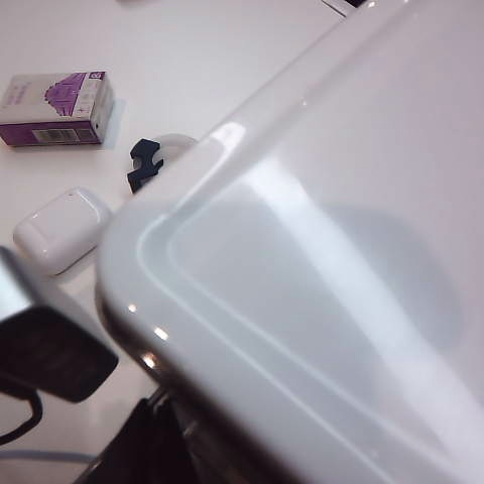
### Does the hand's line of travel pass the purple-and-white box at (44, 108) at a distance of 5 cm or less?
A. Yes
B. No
B

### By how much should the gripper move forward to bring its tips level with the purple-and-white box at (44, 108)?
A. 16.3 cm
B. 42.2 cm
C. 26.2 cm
C

